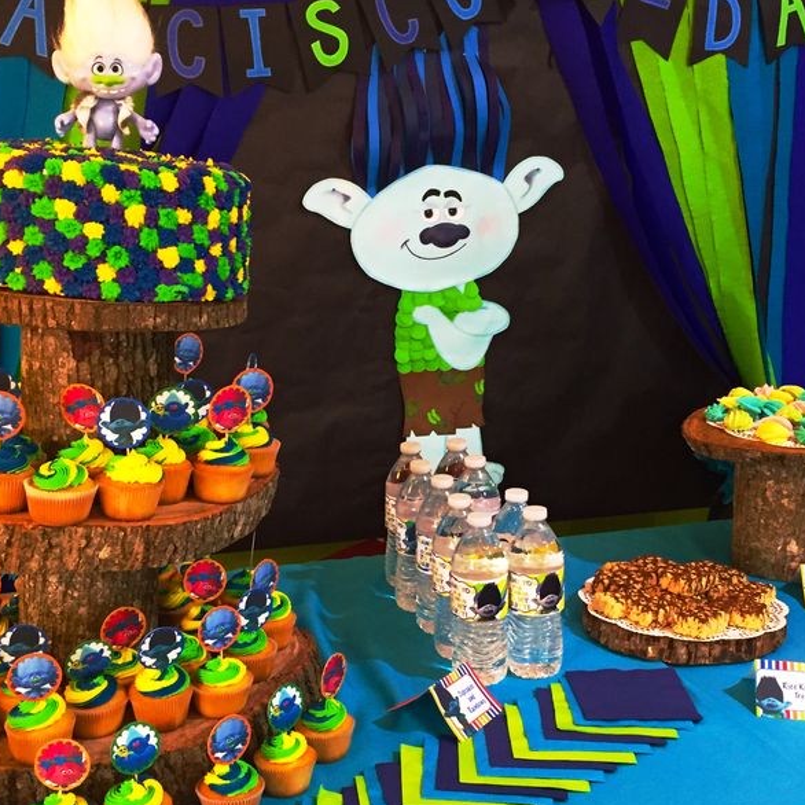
Out of the green fabric streamer seen at (699, 146) and the round wood slab platter seen at (679, 646), which one is the farther away? Answer: That's the green fabric streamer.
Tell me the distance from the camera to the cardboard troll cutout. Answer: The cardboard troll cutout sits about 2.34 meters away.
What distance separates the troll figurine seen at (105, 48) from the green fabric streamer seen at (699, 146)? Answer: About 1.09 meters apart.
How far does the round wood slab platter seen at (679, 646) extend at its longest? Answer: close to 0.23 meters
